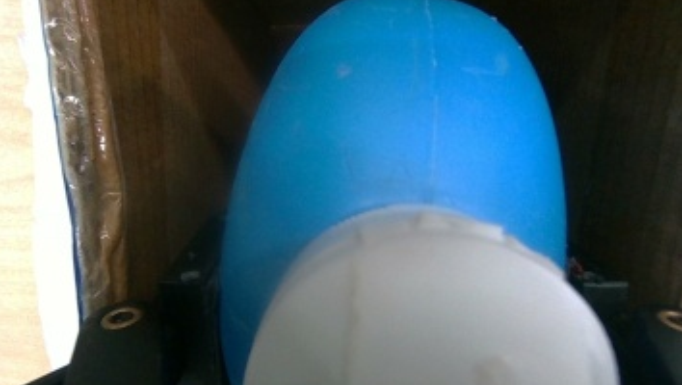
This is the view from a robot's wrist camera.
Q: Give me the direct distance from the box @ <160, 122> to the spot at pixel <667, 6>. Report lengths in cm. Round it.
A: approximately 9 centimetres
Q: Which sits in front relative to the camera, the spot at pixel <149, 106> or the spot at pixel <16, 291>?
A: the spot at pixel <149, 106>
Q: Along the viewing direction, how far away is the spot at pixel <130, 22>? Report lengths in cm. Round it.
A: approximately 6 centimetres
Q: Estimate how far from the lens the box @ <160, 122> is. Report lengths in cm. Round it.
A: approximately 7 centimetres
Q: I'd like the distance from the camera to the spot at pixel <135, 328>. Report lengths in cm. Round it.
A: approximately 6 centimetres
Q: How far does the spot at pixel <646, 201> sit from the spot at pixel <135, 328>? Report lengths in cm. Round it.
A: approximately 9 centimetres
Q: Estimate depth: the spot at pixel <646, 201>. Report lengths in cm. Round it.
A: approximately 7 centimetres
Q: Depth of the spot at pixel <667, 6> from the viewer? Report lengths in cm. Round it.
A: approximately 7 centimetres
